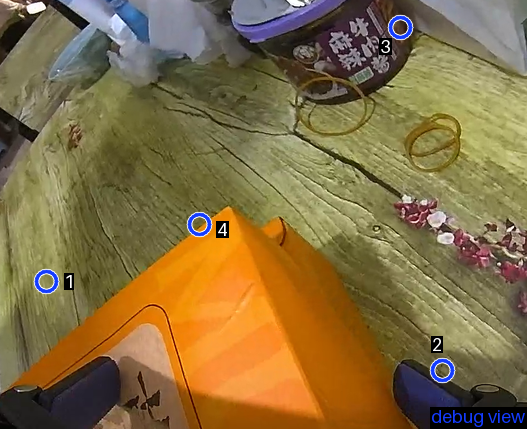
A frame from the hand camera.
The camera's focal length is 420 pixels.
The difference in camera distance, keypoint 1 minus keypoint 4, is 11 cm.
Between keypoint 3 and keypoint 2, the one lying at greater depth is keypoint 3.
